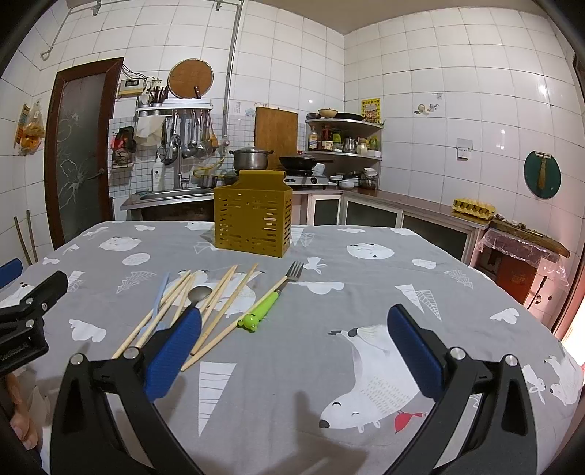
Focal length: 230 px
**how far between the light blue spoon at [160, 293] and the green handle at [272, 296]
(in metres) Just the number.**
0.167

**I want to know how far the yellow slotted utensil holder at [253, 227] is from the camera. (in metres) Just the number.**
0.440

**What's the depth to the green handle at [272, 296], in metres? Just the number.**
0.297

**Distance of the light blue spoon at [160, 293] from camera < 0.2 meters? (Y/N)**
N.

